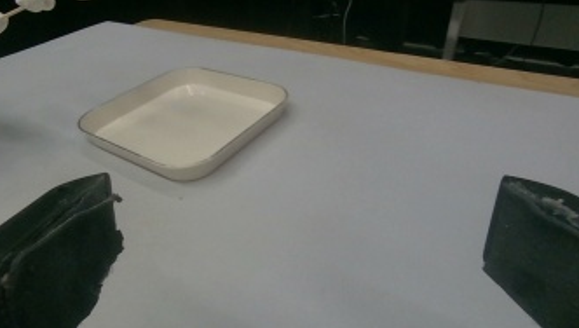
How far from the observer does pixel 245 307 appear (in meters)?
0.195

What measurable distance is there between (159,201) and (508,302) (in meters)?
0.216

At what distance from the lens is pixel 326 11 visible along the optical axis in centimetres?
185.2

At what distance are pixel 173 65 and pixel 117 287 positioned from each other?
0.331 meters

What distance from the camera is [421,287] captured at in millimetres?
204

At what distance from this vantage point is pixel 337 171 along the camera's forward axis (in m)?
0.286

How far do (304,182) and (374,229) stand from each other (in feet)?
0.206

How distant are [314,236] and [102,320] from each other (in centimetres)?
12.7

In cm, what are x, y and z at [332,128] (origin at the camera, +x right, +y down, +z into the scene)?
(3.7, -3.1, 33.6)

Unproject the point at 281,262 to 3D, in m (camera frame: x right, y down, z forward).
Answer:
(-0.005, 0.057, 0.218)

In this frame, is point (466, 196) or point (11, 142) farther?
point (11, 142)

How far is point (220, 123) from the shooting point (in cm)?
34.5

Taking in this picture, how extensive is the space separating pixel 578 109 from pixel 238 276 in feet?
1.090

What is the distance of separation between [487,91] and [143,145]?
32.8 centimetres

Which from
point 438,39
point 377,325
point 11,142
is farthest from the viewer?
point 438,39

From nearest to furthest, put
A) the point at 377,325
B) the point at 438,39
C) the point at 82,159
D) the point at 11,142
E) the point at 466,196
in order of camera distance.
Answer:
the point at 377,325, the point at 466,196, the point at 82,159, the point at 11,142, the point at 438,39

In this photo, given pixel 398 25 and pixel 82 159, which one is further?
pixel 398 25

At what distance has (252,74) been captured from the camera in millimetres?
436

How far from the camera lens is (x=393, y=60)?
49.3 cm

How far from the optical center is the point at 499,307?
0.635 ft

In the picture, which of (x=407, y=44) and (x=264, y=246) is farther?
(x=407, y=44)

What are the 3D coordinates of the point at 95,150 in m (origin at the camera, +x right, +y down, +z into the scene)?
(-0.169, -0.011, 0.317)

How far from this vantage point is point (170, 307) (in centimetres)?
19.5
